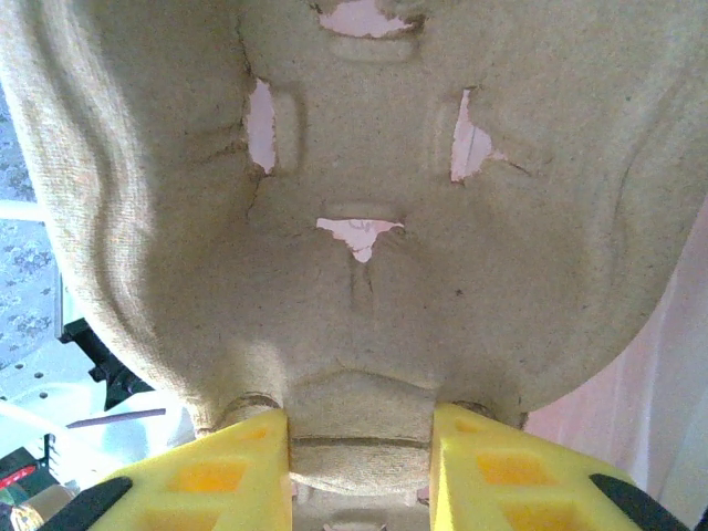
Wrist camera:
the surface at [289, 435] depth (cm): 8.3
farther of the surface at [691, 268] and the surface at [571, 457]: surface at [691, 268]
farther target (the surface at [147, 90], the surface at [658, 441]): surface at [658, 441]
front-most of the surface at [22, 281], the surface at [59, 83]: surface at [59, 83]
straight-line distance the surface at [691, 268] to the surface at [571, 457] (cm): 27.3
